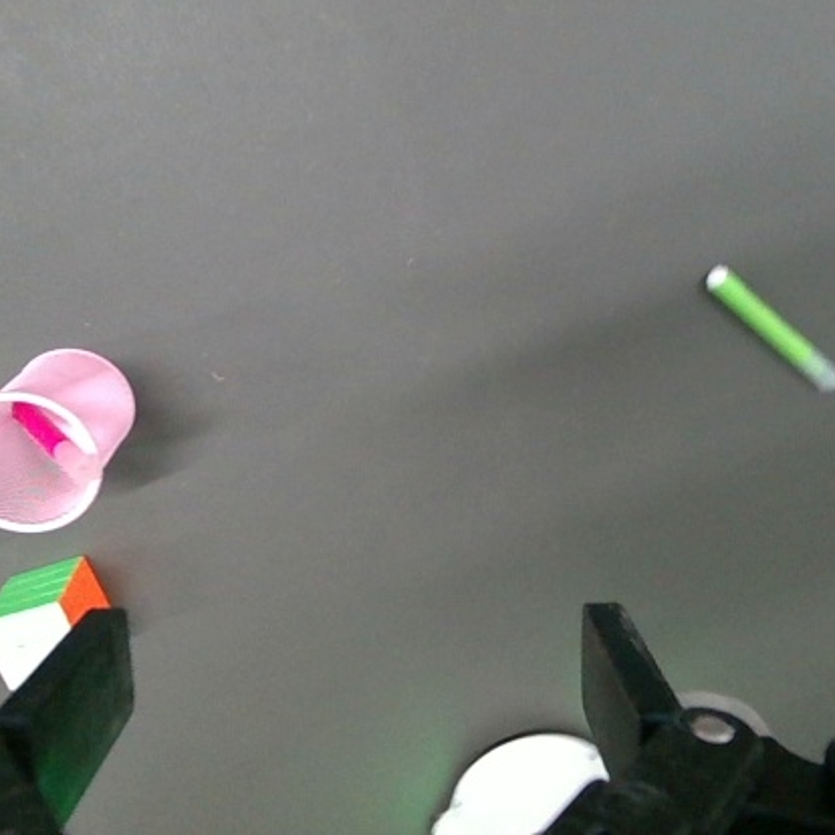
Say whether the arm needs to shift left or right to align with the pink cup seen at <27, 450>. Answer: Left, judging by the image.
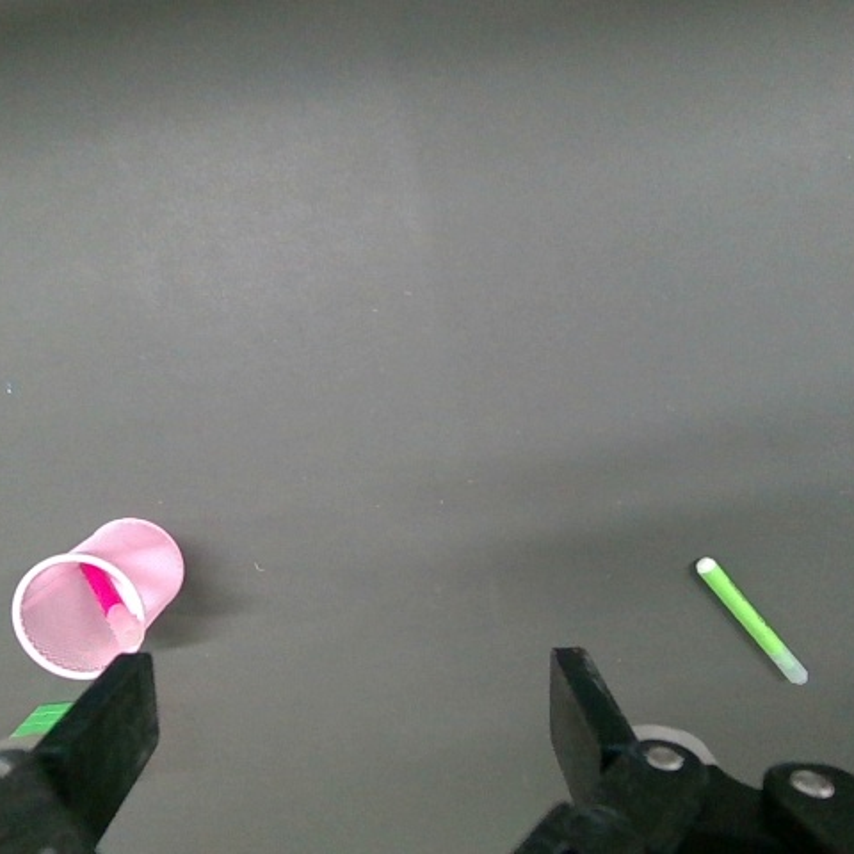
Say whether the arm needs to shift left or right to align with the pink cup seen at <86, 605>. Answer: Left, judging by the image.
